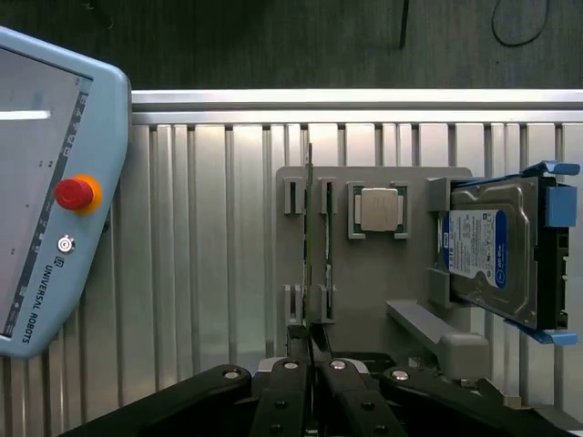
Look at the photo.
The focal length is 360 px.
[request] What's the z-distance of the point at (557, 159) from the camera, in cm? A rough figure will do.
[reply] Approx. 39 centimetres.
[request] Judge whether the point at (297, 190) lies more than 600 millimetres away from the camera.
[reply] No.
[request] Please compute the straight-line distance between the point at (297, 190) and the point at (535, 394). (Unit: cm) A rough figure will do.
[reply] Approx. 35 centimetres.
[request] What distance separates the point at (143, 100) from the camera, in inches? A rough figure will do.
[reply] Approx. 15 inches.
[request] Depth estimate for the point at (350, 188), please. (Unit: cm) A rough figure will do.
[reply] Approx. 36 centimetres.
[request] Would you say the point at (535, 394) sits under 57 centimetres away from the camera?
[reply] Yes.
